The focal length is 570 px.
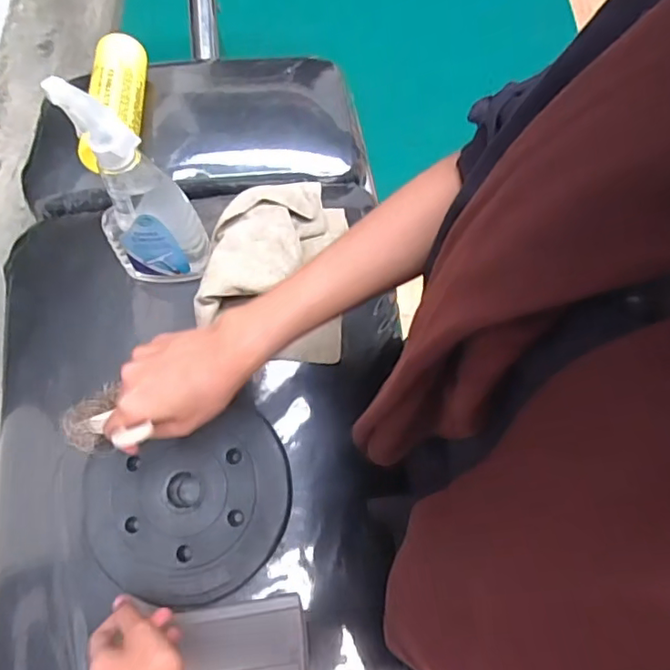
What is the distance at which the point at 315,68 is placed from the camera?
0.845 m

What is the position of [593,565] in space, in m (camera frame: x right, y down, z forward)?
(0.071, 0.064, 0.165)

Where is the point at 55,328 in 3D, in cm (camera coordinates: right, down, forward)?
(-31.6, -0.8, 61.2)

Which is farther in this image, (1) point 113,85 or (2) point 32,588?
(1) point 113,85

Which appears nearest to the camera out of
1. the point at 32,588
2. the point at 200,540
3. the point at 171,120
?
the point at 200,540

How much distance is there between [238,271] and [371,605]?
33.8 cm

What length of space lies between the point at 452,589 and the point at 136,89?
665mm

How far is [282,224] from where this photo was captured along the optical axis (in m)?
0.588

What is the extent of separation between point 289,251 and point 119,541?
0.319 m

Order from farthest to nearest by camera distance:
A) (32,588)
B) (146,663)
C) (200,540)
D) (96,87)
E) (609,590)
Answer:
(96,87)
(32,588)
(200,540)
(146,663)
(609,590)

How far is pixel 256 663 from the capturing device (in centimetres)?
50.4

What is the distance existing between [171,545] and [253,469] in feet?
0.319

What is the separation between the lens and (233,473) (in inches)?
20.31

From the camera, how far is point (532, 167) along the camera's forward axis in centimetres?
20.6

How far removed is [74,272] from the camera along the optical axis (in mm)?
646

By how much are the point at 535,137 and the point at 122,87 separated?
0.604 m

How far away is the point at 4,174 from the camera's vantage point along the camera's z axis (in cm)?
130.0

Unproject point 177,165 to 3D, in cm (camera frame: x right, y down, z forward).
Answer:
(-21.3, -22.7, 73.5)

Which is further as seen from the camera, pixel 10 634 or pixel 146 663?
pixel 10 634

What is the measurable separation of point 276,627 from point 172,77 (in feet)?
2.385

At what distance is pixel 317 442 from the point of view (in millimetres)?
548

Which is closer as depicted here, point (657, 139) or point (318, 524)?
point (657, 139)

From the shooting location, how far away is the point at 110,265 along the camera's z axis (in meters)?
0.644
